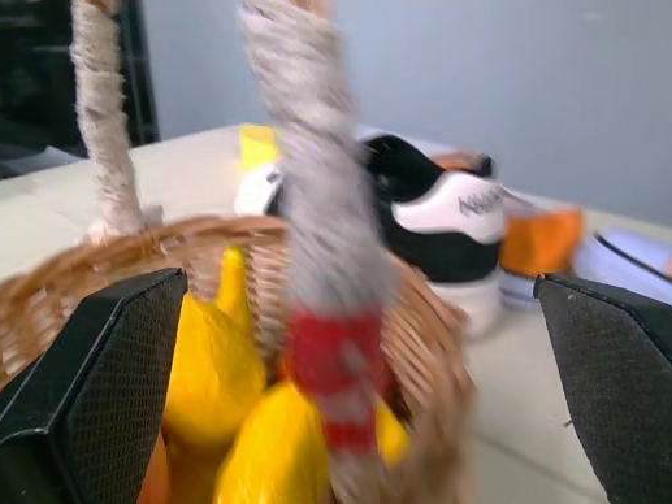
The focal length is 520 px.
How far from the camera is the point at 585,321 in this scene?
0.283ft

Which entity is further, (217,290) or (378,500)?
(217,290)

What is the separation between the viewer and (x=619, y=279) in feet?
1.02

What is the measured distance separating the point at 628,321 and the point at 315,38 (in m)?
0.07

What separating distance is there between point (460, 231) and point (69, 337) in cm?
28.6

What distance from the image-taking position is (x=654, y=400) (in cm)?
6.9

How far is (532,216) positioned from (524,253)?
28 mm

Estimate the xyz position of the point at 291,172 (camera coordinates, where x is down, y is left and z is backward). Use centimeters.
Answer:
(-1.5, 0.9, -9.9)

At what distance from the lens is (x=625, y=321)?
0.248 feet

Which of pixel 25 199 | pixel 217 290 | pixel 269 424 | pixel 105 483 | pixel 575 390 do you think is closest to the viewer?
pixel 105 483

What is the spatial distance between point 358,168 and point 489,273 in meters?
0.27

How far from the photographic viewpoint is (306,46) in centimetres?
9.3

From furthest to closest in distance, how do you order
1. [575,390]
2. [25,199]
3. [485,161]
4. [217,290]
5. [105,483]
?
[25,199] > [485,161] > [217,290] > [575,390] > [105,483]

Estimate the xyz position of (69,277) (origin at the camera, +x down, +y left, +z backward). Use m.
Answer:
(0.012, 0.122, -0.228)

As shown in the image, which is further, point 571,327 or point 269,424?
point 269,424

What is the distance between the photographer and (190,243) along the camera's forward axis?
25.7 cm

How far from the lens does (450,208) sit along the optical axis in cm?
32.4

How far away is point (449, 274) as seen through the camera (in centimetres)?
33.7

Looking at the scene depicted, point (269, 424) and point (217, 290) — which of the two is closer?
point (269, 424)

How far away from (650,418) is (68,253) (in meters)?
0.23

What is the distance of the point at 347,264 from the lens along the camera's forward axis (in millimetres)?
97

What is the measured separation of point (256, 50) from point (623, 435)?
8.7cm

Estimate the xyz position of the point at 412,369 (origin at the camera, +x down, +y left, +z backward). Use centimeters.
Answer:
(4.6, -3.0, -20.2)
